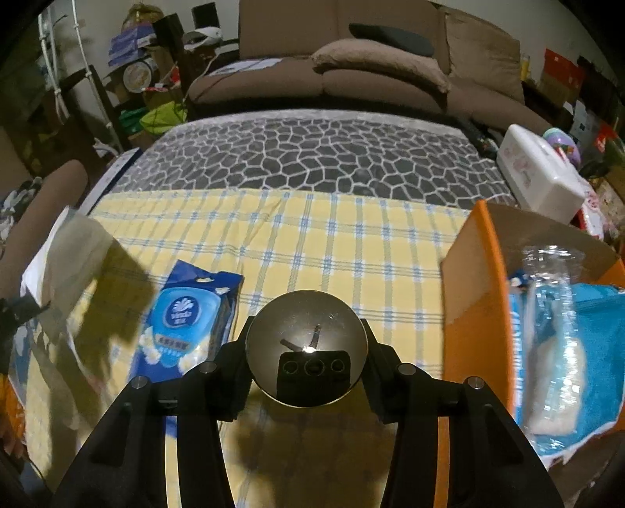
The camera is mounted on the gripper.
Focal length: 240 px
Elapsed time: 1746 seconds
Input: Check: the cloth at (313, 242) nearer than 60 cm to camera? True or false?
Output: true
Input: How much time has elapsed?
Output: The elapsed time is 1746 seconds.
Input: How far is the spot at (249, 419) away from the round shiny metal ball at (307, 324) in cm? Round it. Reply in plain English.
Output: About 12 cm.
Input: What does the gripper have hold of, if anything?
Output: A round, shiny, metallic-looking object.
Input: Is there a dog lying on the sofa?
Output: No, there isn't.
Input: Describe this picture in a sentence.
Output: A black gripper with a round, shiny object at its center is over a yellow plaid cloth, with a blue packet and an open orange box on either side and a brown sofa behind.
